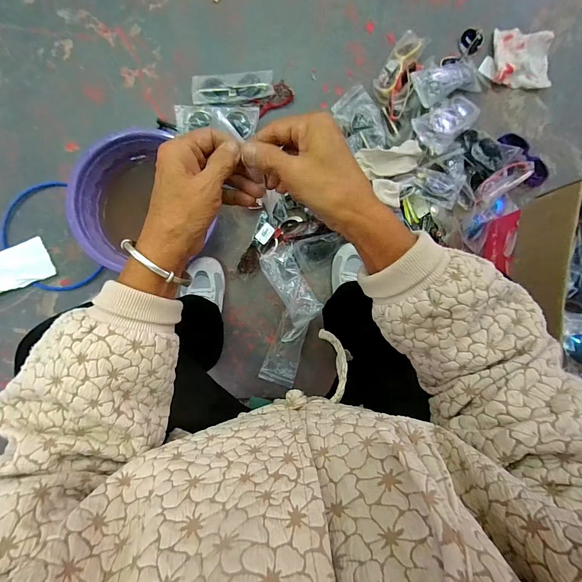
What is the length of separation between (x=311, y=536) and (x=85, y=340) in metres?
0.192

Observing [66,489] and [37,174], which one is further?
[37,174]

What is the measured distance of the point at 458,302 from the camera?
8.91 inches

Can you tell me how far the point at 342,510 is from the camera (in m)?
0.164

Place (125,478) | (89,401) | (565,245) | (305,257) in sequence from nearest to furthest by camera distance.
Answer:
1. (125,478)
2. (89,401)
3. (565,245)
4. (305,257)

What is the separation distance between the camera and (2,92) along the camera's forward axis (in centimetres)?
77.1

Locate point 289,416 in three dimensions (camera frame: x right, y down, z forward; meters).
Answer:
(-0.001, 0.096, 0.244)

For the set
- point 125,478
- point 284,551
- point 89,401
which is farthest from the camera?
point 89,401

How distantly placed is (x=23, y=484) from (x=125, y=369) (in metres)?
0.084

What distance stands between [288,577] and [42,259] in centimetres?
87.0

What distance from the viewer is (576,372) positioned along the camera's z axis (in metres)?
0.608

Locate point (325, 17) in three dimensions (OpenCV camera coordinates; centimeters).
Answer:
(8.3, -65.2, 76.1)

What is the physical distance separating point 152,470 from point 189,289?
51.5 centimetres

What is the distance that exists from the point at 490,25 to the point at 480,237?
530 mm

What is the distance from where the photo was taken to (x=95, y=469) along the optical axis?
0.779 feet

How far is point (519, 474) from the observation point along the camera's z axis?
0.186 m

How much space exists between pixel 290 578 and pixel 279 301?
62.3 centimetres

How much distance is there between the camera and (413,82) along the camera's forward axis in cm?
73.1

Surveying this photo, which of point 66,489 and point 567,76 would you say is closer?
point 66,489

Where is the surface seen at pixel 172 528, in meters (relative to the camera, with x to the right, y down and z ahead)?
(-0.059, 0.119, 0.160)

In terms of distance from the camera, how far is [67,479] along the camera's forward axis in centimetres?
21.0

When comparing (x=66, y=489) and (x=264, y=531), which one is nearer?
(x=264, y=531)

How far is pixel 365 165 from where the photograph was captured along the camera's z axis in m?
0.683
